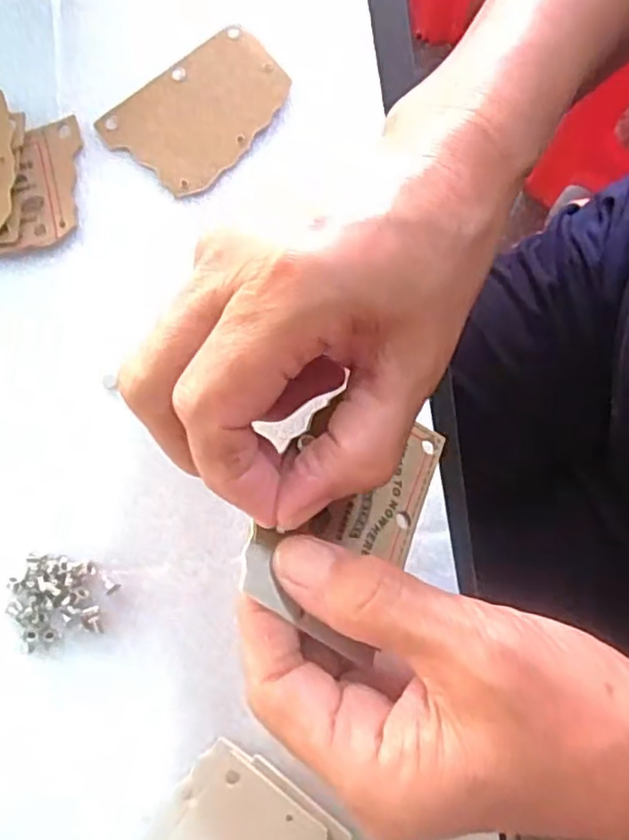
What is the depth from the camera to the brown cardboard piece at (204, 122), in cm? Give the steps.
Opposite edges: (111, 150), (258, 40)
Physical size across the view ≈ 7.9 cm
Size in pixels = √((258 − 111)² + (150 − 40)²) = 184 px
Focal length ≈ 660 px
Distance from the camera = focal length × physical size ÷ size in pixels = 660 × 7.9 ÷ 184 = 28.3 cm
